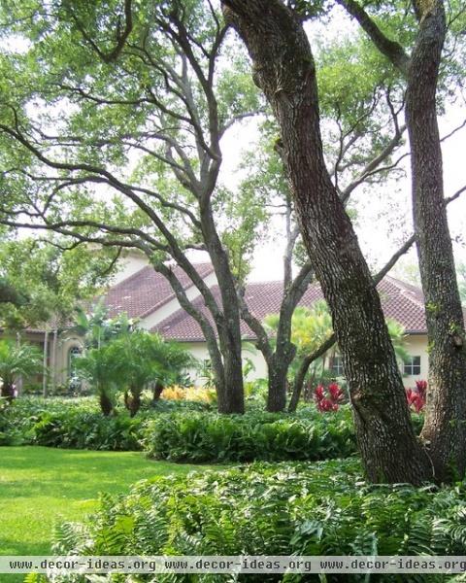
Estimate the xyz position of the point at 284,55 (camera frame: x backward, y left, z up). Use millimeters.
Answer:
(-5059, -401, 1817)

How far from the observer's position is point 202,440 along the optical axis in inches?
442

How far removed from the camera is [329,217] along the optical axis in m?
5.05

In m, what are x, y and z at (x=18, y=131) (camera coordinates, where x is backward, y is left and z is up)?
(-13.17, 4.30, 3.21)

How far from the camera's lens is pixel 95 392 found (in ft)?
50.1

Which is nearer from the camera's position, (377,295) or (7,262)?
(377,295)

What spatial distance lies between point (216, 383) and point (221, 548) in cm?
1157

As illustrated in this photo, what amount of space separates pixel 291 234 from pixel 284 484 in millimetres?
12821

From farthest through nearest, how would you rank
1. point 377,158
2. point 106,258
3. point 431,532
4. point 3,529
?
point 106,258 > point 377,158 > point 3,529 > point 431,532

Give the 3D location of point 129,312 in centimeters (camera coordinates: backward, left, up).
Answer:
(-3394, 535, -108)

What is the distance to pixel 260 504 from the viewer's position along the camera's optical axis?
12.7 ft

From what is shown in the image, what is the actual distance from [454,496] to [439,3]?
15.9 ft

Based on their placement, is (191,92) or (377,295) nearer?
(377,295)

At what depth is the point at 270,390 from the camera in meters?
15.6

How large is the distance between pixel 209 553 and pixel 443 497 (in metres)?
1.88

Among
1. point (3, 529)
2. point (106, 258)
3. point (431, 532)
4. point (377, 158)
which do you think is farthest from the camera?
point (106, 258)

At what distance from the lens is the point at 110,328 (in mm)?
29469

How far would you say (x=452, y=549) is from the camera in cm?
347

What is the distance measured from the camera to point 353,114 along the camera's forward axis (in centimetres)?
1427

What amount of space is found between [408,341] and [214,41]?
15945mm

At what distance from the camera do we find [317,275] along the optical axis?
5.17 metres

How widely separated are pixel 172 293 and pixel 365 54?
21.3 meters

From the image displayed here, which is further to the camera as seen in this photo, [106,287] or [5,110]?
[106,287]
